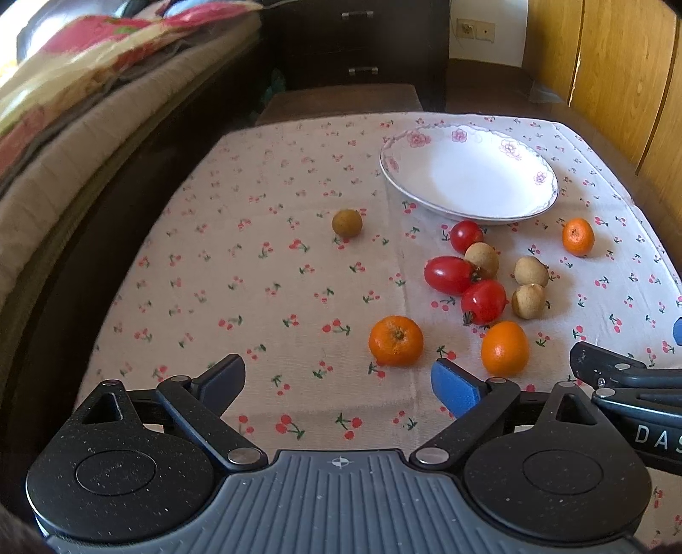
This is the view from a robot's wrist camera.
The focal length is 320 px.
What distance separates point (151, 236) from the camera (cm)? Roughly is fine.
31 cm
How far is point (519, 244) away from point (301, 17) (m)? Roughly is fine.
0.94 m
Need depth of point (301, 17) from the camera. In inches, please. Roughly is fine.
28 in
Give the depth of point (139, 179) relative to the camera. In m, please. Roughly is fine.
0.33 m
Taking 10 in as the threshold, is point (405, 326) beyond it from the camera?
No
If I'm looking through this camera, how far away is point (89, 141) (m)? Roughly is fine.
0.24 m
